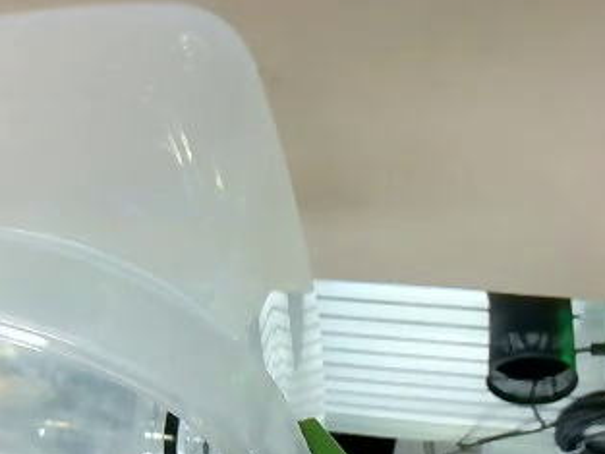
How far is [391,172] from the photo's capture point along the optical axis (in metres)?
0.366

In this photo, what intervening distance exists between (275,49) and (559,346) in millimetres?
382

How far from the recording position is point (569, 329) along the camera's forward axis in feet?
1.883

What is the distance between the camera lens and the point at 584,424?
0.747m

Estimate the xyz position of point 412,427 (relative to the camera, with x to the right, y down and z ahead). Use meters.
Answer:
(0.140, 0.251, 0.851)

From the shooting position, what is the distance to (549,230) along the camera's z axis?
376 millimetres

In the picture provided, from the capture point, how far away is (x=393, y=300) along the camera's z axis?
0.671m

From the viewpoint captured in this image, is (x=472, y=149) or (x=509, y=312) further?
(x=509, y=312)

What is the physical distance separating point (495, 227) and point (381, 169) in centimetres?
7.4

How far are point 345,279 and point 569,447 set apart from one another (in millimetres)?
515

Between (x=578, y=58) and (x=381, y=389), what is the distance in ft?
1.844

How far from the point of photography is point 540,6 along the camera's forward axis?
0.921ft

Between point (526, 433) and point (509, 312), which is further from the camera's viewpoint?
point (526, 433)

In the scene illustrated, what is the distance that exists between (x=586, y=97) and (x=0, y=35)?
0.286 metres

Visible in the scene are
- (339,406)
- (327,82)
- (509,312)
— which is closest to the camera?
(327,82)

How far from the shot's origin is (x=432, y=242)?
1.312 feet

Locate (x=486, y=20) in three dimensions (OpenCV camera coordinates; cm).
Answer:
(8.0, -9.1, 29.1)

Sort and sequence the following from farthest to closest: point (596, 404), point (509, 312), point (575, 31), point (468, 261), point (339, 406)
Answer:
point (339, 406) > point (596, 404) > point (509, 312) > point (468, 261) > point (575, 31)

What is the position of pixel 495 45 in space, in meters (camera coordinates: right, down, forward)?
(0.086, -0.082, 0.299)

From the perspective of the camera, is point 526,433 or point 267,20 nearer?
point 267,20

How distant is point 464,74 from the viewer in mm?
313

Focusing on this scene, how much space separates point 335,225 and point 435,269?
6.8cm

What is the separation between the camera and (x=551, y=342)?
1.856 ft
